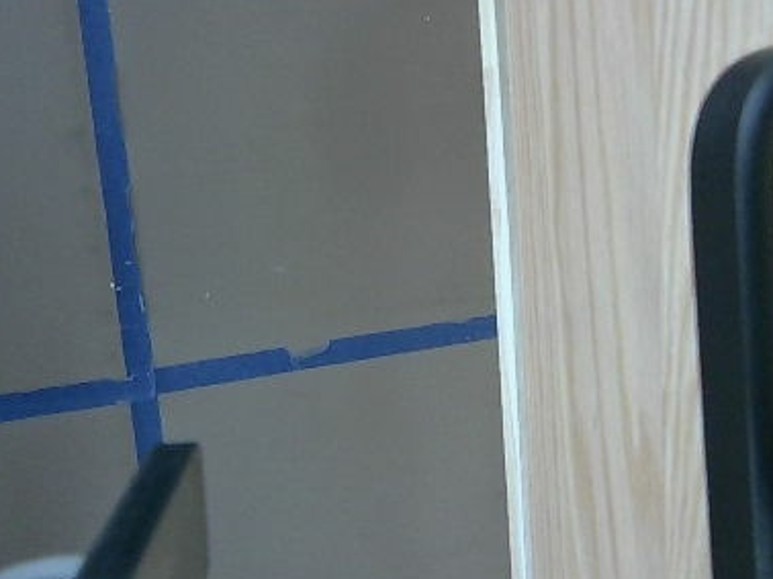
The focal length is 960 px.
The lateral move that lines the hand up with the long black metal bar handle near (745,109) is 0.04 m to the right.
